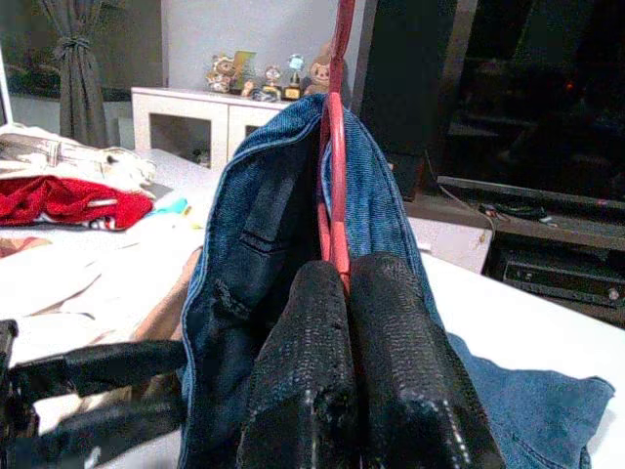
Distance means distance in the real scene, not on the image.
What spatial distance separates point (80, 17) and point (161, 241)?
62.41 inches

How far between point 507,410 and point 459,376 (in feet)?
1.181

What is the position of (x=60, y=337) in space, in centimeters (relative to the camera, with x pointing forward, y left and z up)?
(33.5, 21.9, -9.0)

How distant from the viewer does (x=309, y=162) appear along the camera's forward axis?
6.96 inches

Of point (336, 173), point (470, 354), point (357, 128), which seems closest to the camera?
point (336, 173)

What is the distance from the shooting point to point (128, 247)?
43.4 cm

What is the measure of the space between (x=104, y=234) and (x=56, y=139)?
0.309 m

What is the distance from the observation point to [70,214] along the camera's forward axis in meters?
0.635

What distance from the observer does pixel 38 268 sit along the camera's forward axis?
0.447m

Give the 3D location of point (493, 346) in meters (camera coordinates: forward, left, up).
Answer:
(0.470, -0.214, -0.136)

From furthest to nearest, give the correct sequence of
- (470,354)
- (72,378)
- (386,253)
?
(470,354) → (72,378) → (386,253)

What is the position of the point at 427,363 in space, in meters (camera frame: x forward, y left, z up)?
(0.059, -0.017, -0.020)

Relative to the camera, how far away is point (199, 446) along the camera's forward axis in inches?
8.32

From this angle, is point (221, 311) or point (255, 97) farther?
point (255, 97)

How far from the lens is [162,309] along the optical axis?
283 millimetres

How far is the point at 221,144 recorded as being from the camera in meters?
1.394

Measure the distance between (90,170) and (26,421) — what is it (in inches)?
26.44

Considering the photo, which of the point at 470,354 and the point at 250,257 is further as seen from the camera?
the point at 470,354

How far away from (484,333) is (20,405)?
475 mm

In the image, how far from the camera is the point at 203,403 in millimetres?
210

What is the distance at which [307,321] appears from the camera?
6.6 centimetres

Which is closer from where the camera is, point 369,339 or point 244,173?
point 369,339

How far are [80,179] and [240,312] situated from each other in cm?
66.4
